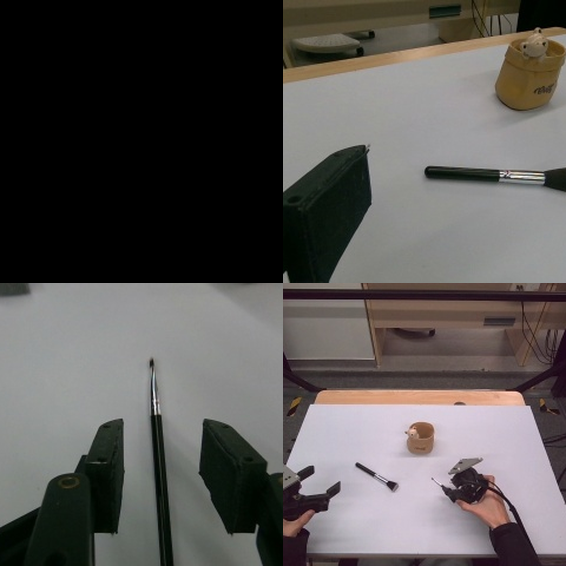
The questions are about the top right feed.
Query: the tan pouch @ (531,73) how wide
Result: 7.3 centimeters
